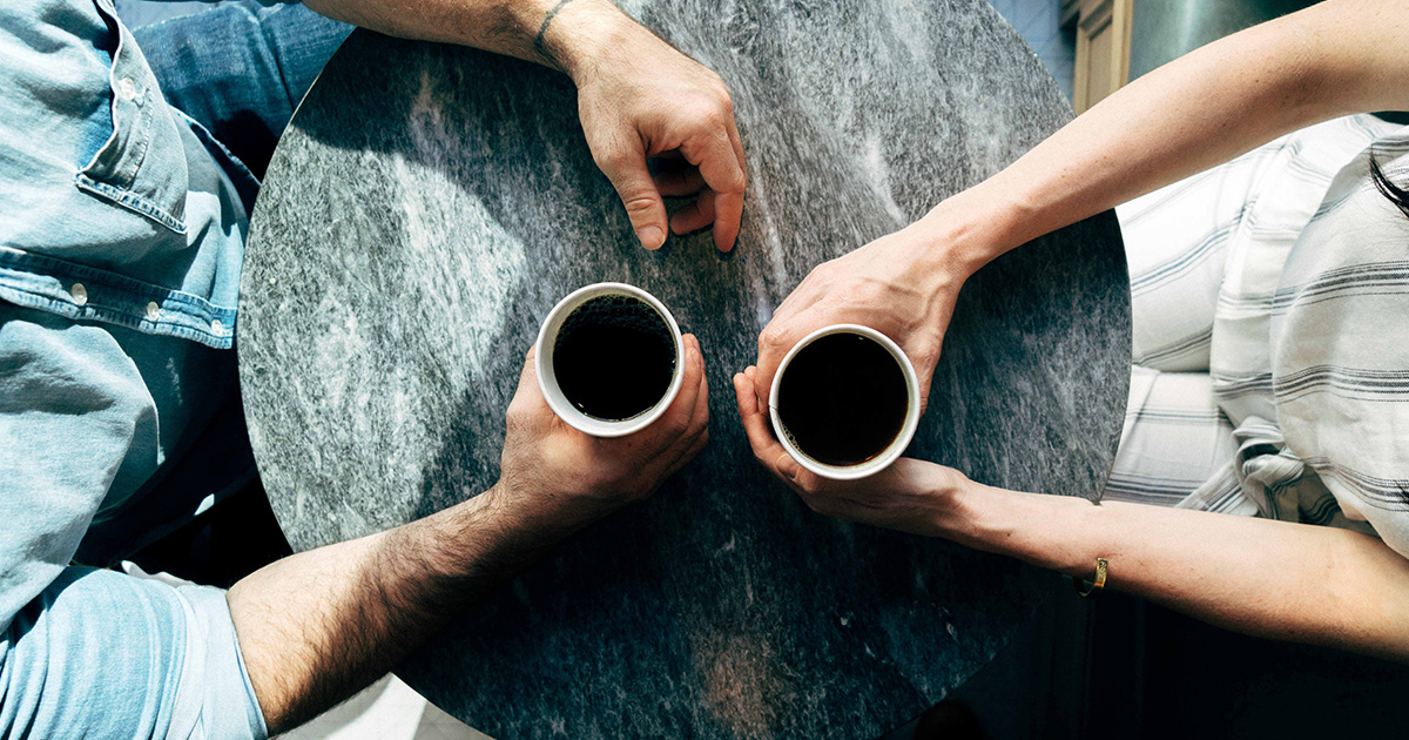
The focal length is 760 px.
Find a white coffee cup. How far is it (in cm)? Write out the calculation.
Pixel: (552, 376)
Opposite edges: (585, 287), (615, 436)
Size in pixels = sqrt((615 - 585)^2 + (436 - 287)^2) = 152 px
Actual size ≈ 8.2 cm
Depth = focal length * actual size / size in pixels = 760 * 8.2 / 152 = 41.0 cm
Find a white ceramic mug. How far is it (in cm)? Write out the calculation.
Pixel: (890, 446)
Opposite edges: (827, 477), (876, 331)
Size in pixels = sqrt((876 - 827)^2 + (477 - 331)^2) = 154 px
Actual size ≈ 8.3 cm
Depth = focal length * actual size / size in pixels = 760 * 8.3 / 154 = 41.0 cm
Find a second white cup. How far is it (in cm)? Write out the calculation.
Pixel: (844, 402)
Opposite edges: (836, 479), (854, 324)
Size in pixels = sqrt((854 - 836)^2 + (479 - 324)^2) = 156 px
Actual size ≈ 9.2 cm
Depth = focal length * actual size / size in pixels = 760 * 9.2 / 156 = 44.8 cm
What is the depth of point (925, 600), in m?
0.517
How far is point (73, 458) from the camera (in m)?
0.484
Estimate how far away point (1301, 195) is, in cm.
63.4
